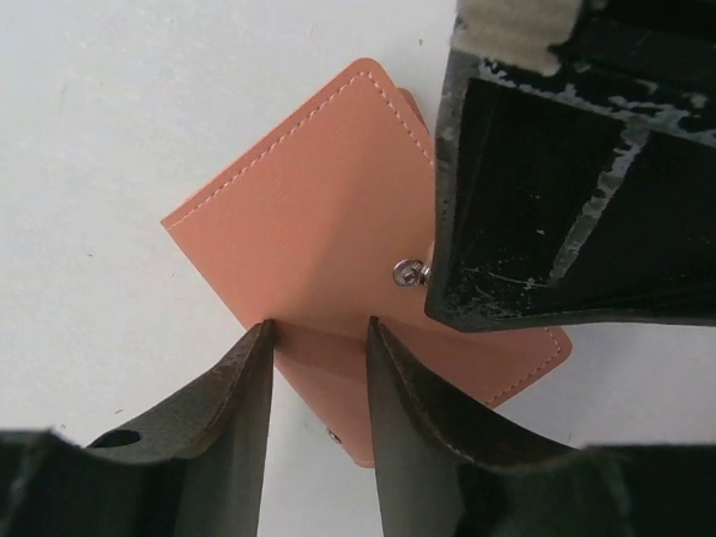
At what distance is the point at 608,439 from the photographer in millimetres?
205

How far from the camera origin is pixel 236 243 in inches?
5.49

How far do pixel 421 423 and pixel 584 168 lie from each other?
0.148 feet

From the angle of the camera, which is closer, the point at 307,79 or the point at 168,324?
the point at 307,79

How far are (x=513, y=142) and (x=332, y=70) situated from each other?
0.269ft

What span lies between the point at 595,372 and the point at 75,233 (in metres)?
0.181

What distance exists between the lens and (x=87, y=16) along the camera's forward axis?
5.35 inches

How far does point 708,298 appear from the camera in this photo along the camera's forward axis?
0.280 feet

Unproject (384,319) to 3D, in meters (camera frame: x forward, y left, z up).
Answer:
(0.146, -0.007, -0.014)

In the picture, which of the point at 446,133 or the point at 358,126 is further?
the point at 358,126

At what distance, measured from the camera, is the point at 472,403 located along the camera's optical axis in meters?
0.092

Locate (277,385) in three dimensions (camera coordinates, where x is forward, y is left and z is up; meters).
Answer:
(0.181, 0.028, -0.040)

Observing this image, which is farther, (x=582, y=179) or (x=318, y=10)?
(x=318, y=10)

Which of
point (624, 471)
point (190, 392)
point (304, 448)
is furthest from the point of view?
point (304, 448)

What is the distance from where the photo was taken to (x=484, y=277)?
4.34 inches

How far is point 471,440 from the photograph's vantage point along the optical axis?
0.237 feet

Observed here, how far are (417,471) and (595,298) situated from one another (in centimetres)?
4.9

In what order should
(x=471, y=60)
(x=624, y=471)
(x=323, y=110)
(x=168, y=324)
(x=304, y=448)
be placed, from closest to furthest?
(x=624, y=471) → (x=471, y=60) → (x=323, y=110) → (x=168, y=324) → (x=304, y=448)

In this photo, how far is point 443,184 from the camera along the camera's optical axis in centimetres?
8.6

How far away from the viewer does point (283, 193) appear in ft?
0.446

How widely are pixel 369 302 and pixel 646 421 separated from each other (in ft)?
0.425

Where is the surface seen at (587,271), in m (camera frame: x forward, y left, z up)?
(0.095, -0.040, -0.001)

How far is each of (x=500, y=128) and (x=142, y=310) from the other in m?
0.130
